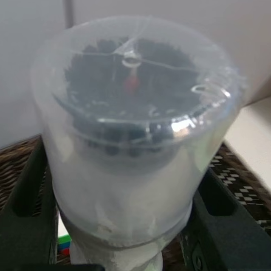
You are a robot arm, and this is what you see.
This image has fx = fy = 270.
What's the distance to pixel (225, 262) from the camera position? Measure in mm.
Approximately 77 mm.
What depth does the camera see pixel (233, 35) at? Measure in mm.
337 mm or so.
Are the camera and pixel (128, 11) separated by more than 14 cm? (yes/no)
yes
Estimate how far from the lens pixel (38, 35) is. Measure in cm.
20.9 cm or so.
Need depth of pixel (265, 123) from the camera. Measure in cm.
Estimated at 46.1 cm.
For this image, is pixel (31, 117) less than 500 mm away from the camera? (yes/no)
yes
